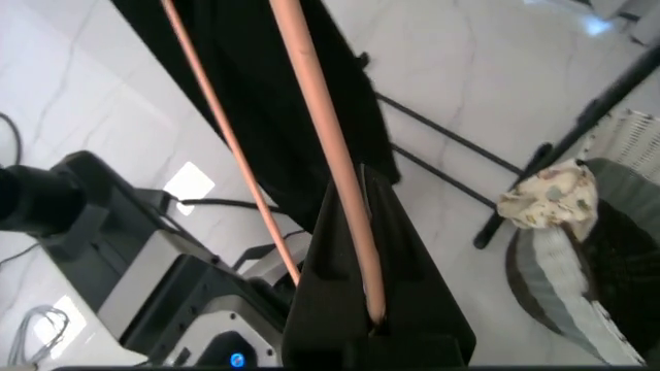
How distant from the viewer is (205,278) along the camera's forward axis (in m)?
0.427

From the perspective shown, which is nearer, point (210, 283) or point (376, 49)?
point (210, 283)

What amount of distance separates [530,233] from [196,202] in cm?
108.0

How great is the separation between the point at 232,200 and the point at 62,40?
1.376m

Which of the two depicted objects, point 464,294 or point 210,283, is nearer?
point 210,283

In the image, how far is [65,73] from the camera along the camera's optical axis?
161.7 cm

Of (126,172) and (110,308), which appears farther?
(126,172)

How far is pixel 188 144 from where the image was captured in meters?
1.344

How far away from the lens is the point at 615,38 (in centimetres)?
113.9

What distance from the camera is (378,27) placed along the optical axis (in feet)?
4.449

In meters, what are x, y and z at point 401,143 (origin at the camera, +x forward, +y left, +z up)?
(1.178, -0.261, 0.150)

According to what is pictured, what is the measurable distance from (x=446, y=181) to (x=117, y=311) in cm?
96.5

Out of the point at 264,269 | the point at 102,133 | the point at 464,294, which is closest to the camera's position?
the point at 264,269

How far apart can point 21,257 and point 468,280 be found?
170.6 cm

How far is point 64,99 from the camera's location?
156.1 centimetres

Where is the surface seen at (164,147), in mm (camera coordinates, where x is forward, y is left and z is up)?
(1364, 668, 158)

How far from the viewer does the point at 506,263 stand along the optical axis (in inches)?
38.10

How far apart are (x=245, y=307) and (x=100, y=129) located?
144.9 centimetres

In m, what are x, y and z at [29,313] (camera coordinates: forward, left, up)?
(1.262, 1.140, -0.488)

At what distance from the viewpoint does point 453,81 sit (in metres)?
1.215

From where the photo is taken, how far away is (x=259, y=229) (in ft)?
3.856

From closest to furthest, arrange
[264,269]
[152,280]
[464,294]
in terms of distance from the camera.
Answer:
[152,280]
[264,269]
[464,294]

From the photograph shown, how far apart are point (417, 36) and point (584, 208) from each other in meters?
0.976
